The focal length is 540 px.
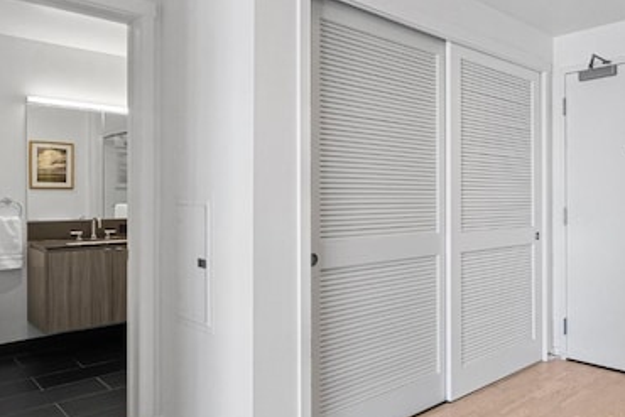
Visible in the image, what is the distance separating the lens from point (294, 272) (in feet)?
7.36

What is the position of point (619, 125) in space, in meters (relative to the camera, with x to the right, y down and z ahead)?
(2.02, -0.55, 3.31)

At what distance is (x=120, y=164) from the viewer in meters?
4.84

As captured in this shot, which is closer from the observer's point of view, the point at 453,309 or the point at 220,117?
the point at 220,117

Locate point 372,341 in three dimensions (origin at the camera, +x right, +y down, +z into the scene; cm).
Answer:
(30, 66, 262)

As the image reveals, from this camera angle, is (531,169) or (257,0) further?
(531,169)

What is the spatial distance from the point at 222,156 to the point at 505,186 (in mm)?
1928

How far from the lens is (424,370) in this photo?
2.85 m

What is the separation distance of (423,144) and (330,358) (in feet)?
3.99

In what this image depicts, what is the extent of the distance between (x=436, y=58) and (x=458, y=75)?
7.6 inches

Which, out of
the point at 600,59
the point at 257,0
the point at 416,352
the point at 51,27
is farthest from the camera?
the point at 51,27

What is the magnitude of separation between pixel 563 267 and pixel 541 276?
0.60ft

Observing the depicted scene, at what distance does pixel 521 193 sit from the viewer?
3482 mm

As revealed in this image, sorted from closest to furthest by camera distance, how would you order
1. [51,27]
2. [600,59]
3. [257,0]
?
[257,0], [600,59], [51,27]

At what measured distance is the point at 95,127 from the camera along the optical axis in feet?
15.5

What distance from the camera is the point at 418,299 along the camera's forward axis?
282 cm

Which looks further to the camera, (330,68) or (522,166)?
(522,166)

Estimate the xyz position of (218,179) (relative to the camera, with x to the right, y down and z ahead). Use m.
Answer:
(-0.38, -0.12, 2.32)

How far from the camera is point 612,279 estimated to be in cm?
336

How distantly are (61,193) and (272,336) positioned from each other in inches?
121

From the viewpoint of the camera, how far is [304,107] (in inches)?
89.1

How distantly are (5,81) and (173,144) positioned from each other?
2343 mm

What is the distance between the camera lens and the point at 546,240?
367 centimetres
